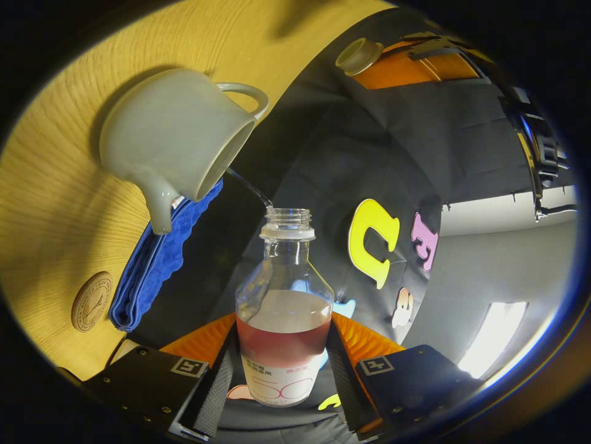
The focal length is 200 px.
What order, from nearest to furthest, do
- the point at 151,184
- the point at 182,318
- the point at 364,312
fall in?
1. the point at 151,184
2. the point at 182,318
3. the point at 364,312

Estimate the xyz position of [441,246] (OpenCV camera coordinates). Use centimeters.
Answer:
(227.5, 40.4, 241.8)

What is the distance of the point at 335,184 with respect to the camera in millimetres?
623

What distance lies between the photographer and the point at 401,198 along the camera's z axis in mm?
843

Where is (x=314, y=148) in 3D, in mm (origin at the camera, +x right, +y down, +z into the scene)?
(64, -263, 589)

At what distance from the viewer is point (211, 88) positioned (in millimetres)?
74

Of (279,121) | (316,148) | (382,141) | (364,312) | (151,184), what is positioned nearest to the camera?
(151,184)

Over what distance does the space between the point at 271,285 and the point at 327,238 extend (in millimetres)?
516

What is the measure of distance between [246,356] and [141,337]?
507mm

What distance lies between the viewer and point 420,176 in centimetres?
94.3

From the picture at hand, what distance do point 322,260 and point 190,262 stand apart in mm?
376

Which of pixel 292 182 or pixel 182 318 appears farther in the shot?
pixel 292 182

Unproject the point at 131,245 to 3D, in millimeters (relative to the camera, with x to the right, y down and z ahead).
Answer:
(-212, 34, 188)

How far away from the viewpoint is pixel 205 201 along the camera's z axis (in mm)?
332

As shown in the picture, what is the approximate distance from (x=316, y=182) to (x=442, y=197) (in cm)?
112.1

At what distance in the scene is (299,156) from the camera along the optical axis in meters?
0.556

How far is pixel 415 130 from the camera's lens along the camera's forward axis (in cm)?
56.1

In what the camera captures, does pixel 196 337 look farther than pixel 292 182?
No

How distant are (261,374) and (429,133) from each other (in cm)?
88.4

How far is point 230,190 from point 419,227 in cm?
98.0

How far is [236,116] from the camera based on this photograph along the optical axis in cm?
8.3

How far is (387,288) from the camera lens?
760 millimetres

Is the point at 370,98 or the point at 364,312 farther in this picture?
the point at 364,312
